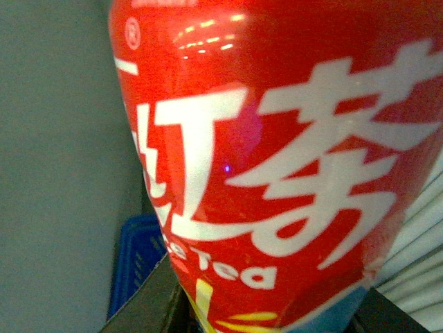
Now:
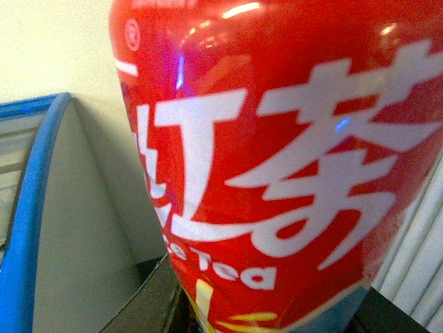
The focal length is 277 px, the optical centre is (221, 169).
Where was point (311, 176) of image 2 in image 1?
moved
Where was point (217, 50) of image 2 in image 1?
moved
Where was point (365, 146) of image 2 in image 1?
moved
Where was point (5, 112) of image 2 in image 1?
out of view
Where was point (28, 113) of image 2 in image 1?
out of view
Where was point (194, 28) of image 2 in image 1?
moved
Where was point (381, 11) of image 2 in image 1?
moved
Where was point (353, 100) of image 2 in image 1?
moved
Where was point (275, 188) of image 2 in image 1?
moved
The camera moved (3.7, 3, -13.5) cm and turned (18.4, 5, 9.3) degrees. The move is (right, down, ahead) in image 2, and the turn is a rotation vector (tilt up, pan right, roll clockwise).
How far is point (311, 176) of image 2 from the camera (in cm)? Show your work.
Match in image 1: it moved, so can't triangulate
Depth by eye ≈ 5.1 cm
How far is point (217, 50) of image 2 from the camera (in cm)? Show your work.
Match in image 1: it moved, so can't triangulate
Depth by eye ≈ 4.7 cm
